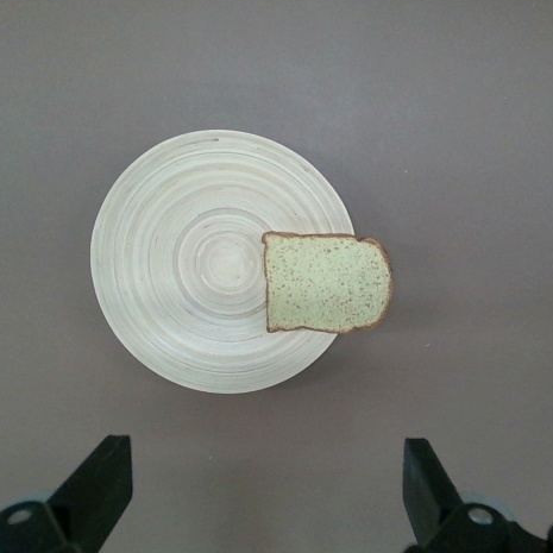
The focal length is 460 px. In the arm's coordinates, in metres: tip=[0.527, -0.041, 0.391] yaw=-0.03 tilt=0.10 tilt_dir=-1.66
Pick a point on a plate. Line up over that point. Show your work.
Plate: at (200, 261)
Where the gripper would land: (291, 268)
Error right in the picture ≈ -0.108 m
Error up in the picture ≈ 0.006 m
Picture right, in the arm's axes = (cos(yaw), sin(yaw)) = (cos(-0.03), sin(-0.03)) = (1.000, -0.030)
Picture up, in the arm's axes = (-sin(yaw), cos(yaw)) = (0.030, 1.000)
Move = error right × picture right + error up × picture up = -0.108 × (1.000, -0.030) + 0.006 × (0.030, 1.000) = (-0.108, 0.009) m
Target = tip + move = (0.527, -0.041) + (-0.108, 0.009) = (0.419, -0.032) m
Length of the move = √((-0.108)² + 0.009²) = 0.108 m
Lined up before the move (within 0.02 m)? 0.108 ≥ 0.02, so no
